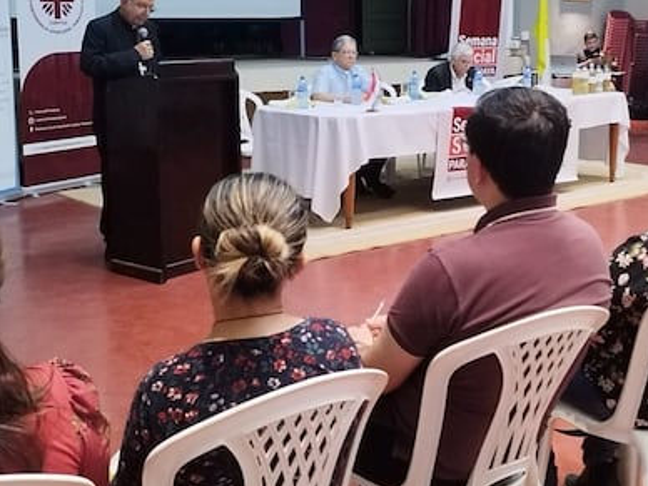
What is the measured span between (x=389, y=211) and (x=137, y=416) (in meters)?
4.35

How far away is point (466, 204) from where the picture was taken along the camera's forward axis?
5.68 m

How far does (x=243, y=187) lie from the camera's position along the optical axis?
1316 millimetres

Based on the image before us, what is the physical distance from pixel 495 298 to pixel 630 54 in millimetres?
9595

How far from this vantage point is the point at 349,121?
185 inches

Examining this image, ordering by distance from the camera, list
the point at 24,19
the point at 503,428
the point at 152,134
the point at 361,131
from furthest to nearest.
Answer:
the point at 24,19, the point at 361,131, the point at 152,134, the point at 503,428

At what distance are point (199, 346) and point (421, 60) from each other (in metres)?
8.38

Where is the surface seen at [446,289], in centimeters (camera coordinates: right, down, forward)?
(21, 8, 149)

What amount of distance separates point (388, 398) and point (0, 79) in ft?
16.3

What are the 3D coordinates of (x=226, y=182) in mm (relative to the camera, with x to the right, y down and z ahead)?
(-145, -91, 1334)

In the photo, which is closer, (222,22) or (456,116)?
(456,116)

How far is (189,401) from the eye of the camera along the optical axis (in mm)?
1194

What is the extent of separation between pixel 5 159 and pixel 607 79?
168 inches

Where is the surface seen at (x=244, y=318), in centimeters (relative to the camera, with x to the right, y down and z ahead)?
(-11, 10, 125)

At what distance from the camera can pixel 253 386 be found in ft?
3.95

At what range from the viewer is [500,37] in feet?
29.9

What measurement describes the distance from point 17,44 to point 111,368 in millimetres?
3938

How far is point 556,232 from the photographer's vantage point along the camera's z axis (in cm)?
158

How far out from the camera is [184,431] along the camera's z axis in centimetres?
107

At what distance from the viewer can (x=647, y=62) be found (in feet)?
33.8

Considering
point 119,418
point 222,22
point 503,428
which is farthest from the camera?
point 222,22

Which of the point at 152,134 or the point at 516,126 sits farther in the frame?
the point at 152,134

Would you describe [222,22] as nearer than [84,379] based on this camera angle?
No
